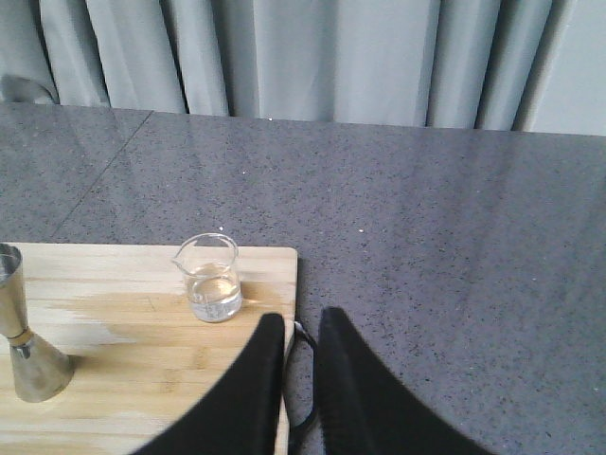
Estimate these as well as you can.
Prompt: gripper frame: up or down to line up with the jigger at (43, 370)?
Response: down

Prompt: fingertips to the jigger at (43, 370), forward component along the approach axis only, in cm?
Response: 17.7

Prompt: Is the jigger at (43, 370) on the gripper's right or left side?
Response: left

